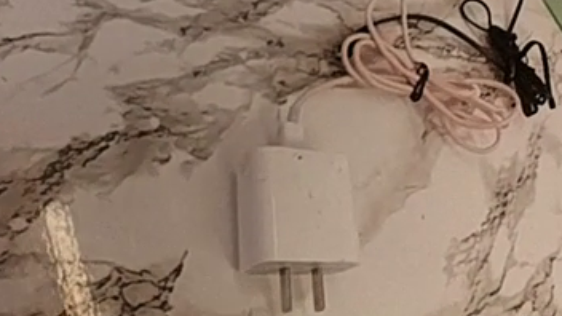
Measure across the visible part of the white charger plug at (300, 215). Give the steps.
Physical size ≈ 4.1 cm
Endpoints: (238, 219), (353, 213)
Apparent size = √((353 − 238)² + (219 − 213)²) = 115 px
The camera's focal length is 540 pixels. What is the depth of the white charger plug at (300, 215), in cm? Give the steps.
Depth = focal length × physical size ÷ apparent size = 540 × 4.1 ÷ 115 = 19.3 cm
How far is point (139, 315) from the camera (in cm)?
16.8
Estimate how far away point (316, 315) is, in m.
0.193
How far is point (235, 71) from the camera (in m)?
0.235
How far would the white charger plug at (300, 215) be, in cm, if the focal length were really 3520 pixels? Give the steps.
Depth = focal length × physical size ÷ apparent size = 3520 × 4.1 ÷ 115 = 125.5 cm
